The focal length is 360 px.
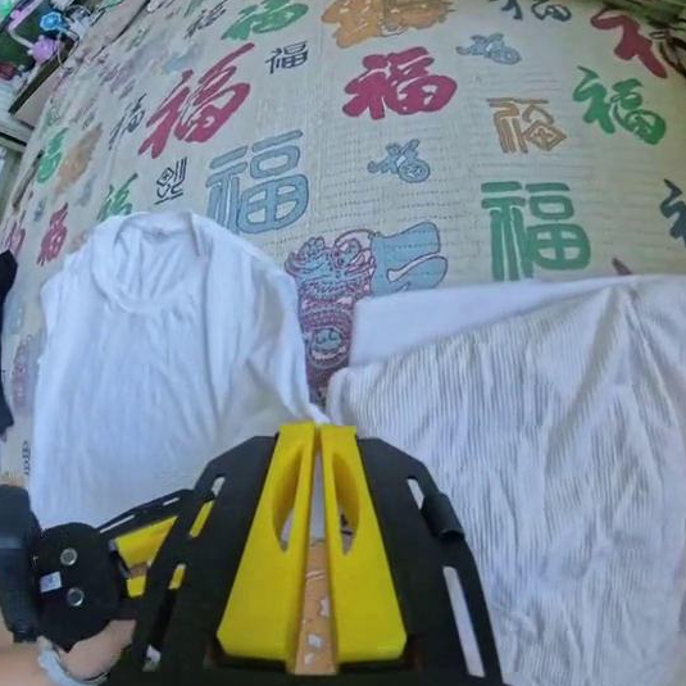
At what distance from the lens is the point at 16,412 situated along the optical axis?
0.557 metres

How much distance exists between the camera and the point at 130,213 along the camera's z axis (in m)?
0.484

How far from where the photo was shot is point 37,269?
2.016 feet

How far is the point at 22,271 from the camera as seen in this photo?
0.652 m

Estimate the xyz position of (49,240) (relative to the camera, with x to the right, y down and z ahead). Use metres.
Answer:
(-0.600, -0.257, 0.610)

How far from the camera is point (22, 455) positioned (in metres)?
0.523

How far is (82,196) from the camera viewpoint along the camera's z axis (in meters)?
0.573

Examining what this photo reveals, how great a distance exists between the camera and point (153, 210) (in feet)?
1.508

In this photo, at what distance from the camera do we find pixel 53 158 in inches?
28.05

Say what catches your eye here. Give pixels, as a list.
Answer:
- bed (419, 130)
